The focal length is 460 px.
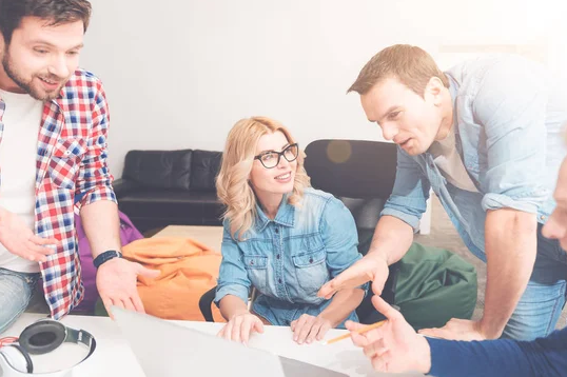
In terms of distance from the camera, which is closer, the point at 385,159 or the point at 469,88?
the point at 469,88

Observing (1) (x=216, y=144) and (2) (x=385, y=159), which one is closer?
(2) (x=385, y=159)

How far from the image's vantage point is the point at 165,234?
2718mm

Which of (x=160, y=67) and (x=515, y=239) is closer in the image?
(x=515, y=239)

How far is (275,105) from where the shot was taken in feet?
12.7

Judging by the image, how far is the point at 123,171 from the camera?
169 inches

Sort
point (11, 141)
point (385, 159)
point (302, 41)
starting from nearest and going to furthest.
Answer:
point (11, 141), point (385, 159), point (302, 41)

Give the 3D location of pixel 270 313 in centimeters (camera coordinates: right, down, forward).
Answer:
(-4, 42, 155)

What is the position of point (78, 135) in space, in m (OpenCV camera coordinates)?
(-0.58, -0.15, 1.33)

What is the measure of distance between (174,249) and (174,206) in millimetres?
1810

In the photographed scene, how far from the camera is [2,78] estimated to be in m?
1.25

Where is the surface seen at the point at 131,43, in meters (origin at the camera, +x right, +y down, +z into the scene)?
(-1.32, -1.26, 4.03)

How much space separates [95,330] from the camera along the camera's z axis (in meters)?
1.03

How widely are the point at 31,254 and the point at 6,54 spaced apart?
51 cm

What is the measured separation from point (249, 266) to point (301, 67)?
8.77 feet

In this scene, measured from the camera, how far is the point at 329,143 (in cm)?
181

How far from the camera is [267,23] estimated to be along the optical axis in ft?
12.8

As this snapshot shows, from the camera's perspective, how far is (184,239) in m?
2.18

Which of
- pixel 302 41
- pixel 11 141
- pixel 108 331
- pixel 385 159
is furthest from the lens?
pixel 302 41

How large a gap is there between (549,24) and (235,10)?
2.52m

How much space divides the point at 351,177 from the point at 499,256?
744 mm

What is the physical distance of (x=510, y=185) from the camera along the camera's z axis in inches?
41.7

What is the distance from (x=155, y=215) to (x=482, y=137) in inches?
124
